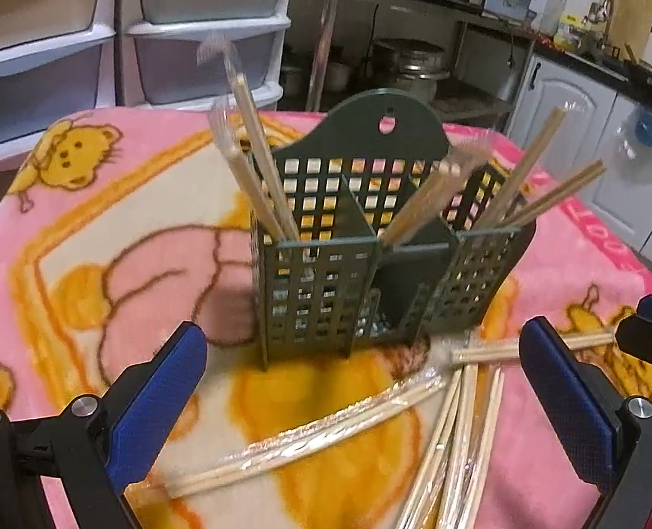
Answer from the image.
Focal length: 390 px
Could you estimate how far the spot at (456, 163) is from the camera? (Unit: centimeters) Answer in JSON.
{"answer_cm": 13}

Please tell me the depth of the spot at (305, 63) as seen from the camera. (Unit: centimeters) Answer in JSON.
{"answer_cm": 103}

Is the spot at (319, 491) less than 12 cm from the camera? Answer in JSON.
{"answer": false}

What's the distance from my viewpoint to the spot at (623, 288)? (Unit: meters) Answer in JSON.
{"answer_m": 0.34}

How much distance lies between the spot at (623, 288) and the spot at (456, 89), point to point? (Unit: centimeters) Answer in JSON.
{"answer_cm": 138}

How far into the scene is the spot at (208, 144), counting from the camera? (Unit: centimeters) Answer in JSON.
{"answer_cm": 47}

